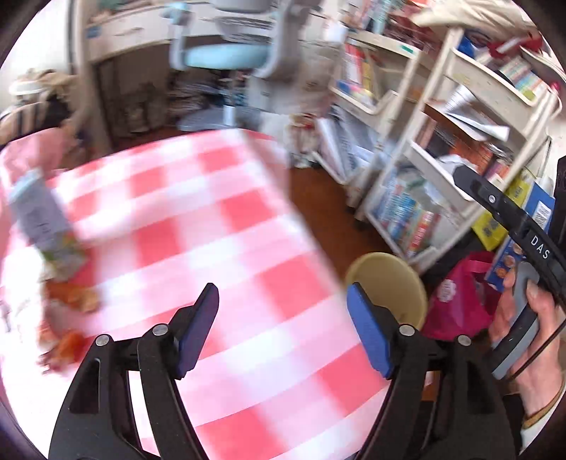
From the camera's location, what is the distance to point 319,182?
3.210ft

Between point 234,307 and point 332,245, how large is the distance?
63.2 centimetres

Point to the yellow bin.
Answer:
(389, 283)

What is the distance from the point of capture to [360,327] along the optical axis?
3.56 inches

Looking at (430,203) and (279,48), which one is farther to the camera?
(430,203)

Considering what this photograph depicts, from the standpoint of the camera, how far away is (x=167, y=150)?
308 millimetres

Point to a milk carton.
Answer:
(42,223)

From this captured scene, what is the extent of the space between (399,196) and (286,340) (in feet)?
2.166

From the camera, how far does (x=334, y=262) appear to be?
0.732m

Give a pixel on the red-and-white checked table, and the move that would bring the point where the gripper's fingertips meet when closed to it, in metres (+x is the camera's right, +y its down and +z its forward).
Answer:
(212,230), offset (-0.075, -0.034, 0.102)

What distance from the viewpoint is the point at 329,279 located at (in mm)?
213

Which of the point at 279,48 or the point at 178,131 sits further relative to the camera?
the point at 178,131

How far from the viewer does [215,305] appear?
101 mm

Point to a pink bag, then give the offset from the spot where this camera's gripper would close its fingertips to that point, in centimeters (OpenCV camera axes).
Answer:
(456, 301), offset (48.8, 16.3, 30.5)

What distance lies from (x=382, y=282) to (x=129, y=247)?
0.502 meters

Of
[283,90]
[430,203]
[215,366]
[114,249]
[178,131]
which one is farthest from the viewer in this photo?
[178,131]

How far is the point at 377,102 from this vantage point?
565 mm

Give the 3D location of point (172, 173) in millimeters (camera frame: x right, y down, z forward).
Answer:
(-157, -82, 279)

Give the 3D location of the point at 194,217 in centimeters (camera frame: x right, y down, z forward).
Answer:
(-10.1, -1.5, 24.0)

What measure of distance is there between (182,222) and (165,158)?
14.2cm

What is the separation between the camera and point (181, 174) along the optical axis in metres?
0.280
